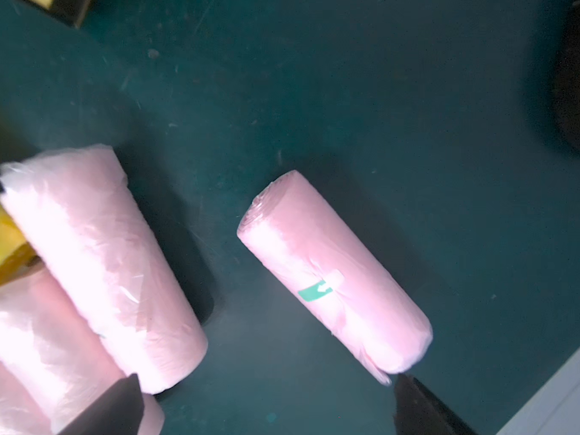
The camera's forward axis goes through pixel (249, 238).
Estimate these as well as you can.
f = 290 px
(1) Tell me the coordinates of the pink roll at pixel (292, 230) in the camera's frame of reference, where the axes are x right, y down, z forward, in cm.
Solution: (1.9, -0.2, 15.9)
